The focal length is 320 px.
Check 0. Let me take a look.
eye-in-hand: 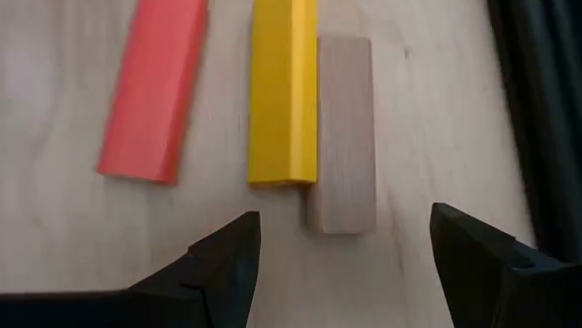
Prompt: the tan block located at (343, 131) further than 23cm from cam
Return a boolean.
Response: false

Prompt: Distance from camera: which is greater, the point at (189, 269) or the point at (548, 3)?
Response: point at (548, 3)

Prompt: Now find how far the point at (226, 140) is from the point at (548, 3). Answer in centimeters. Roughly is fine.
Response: 14

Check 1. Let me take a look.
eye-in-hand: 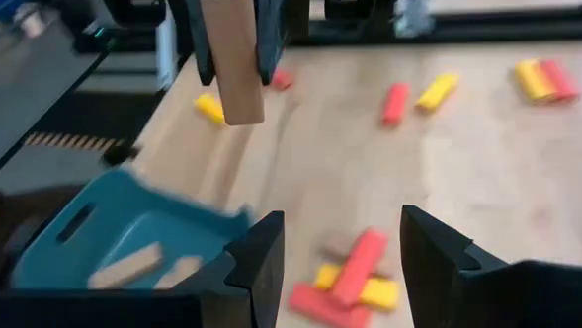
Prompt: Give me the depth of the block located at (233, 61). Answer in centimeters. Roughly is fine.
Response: 17

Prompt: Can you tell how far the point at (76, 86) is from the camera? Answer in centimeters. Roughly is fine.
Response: 225

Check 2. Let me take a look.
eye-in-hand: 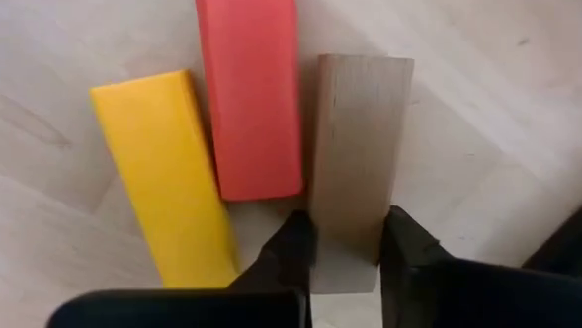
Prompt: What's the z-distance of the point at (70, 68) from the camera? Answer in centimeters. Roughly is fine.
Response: 9

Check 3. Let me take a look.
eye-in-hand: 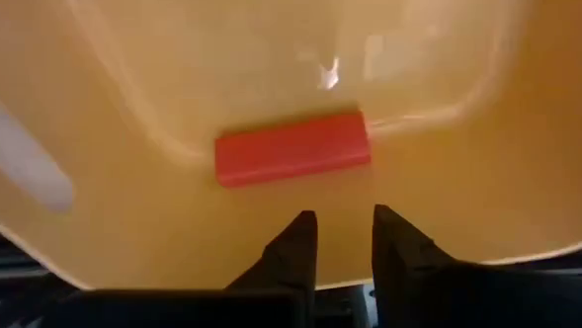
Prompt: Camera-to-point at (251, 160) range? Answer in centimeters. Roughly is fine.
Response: 16

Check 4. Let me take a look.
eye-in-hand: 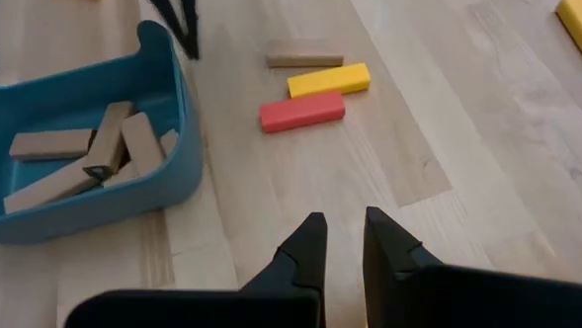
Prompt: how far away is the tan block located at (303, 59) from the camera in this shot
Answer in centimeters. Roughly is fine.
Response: 32

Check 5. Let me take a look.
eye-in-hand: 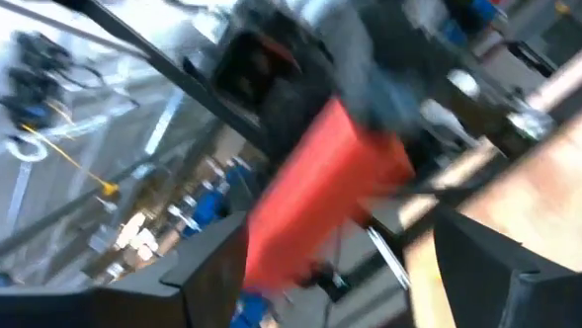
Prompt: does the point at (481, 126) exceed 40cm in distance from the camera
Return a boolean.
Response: true

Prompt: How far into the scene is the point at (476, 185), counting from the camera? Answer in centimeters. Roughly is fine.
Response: 71

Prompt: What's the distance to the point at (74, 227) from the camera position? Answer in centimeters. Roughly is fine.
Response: 393

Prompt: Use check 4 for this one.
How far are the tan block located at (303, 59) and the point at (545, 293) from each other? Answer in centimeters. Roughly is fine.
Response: 30

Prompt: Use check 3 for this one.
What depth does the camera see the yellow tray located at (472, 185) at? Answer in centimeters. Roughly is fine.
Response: 15

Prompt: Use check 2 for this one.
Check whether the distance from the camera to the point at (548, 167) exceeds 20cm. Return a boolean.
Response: false

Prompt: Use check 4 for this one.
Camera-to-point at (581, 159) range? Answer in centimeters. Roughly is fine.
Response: 26

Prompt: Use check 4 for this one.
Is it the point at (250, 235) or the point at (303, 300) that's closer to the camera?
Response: point at (303, 300)

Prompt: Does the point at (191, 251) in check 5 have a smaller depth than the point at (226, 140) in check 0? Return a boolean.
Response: true

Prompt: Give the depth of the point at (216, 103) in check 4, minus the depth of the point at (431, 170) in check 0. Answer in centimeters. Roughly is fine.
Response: 19

